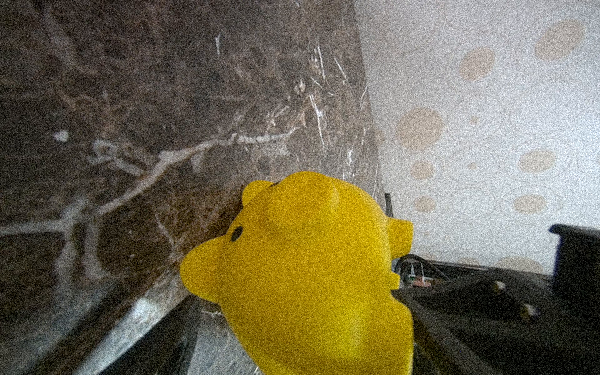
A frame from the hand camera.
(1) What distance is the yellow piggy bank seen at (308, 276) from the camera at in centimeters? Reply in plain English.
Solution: The camera is 8 centimetres from the yellow piggy bank seen at (308, 276).
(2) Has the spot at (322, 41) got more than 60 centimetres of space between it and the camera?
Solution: No
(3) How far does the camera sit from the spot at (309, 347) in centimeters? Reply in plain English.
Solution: About 7 centimetres from the camera.
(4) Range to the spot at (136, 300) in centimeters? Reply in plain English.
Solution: The camera is 10 centimetres from the spot at (136, 300).
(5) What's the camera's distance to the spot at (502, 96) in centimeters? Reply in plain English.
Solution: 45 centimetres.
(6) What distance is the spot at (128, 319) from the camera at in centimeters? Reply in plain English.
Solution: The depth is 10 centimetres.
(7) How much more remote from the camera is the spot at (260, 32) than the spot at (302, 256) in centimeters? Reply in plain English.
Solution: By about 10 centimetres.
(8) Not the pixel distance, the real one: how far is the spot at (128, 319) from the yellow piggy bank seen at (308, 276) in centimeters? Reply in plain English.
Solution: 9 centimetres
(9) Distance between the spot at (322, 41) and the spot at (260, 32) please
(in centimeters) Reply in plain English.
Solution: Somewhere around 14 centimetres.
